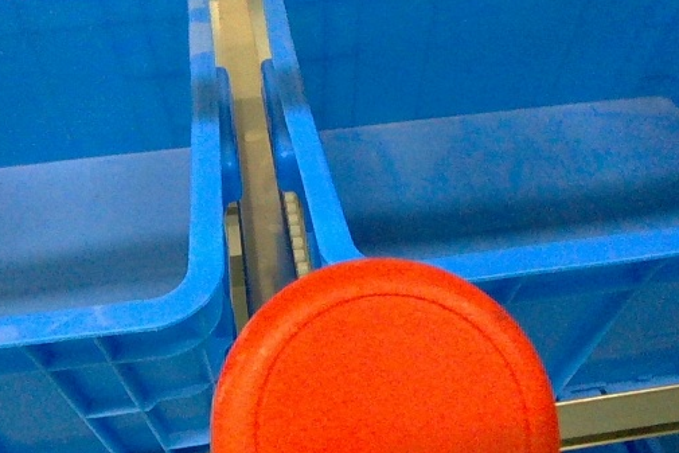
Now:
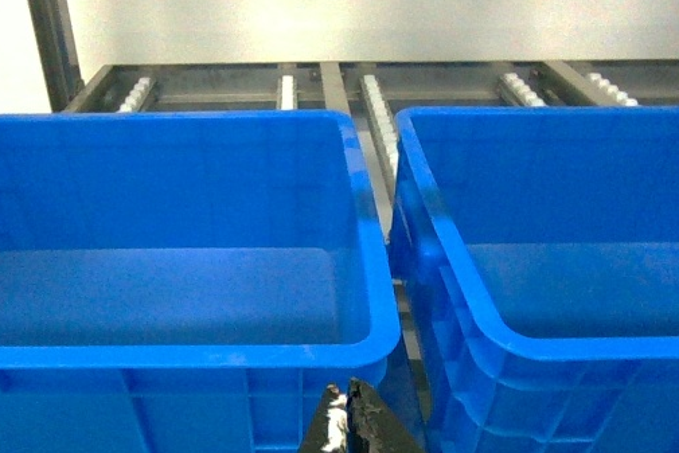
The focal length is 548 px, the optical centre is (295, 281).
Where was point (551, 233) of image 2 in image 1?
[464, 103]
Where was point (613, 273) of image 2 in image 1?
[530, 144]
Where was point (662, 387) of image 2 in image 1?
[548, 299]
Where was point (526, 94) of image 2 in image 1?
out of view
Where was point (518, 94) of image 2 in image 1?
out of view
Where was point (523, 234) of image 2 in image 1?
[432, 108]
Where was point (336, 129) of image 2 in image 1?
out of view
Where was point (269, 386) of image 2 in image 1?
[69, 356]
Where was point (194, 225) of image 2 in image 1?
[47, 134]
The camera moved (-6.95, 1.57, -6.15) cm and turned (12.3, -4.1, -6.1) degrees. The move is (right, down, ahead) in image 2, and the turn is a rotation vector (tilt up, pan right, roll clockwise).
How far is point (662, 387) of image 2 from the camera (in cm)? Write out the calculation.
In image 1: (548, 299)
Lens distortion: small
Without the rotation = (548, 299) rotated by (-12.3, 4.1, 6.1) degrees = (598, 454)
Shift in y = 454 - 387 = 67 px
Pixels from centre = 454 - 281 = 173 px
Depth = (focal length · move down - pixels from centre · move ahead) / shift = (548 · 1.57 - 173 · (-6.15)) / 67 = (860.36 - (-1063.95)) / 67 = 1924.31 / 67 = 28.7 cm
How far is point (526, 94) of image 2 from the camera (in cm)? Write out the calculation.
In image 1: out of view, so can't triangulate
Depth ≈ 101.1 cm
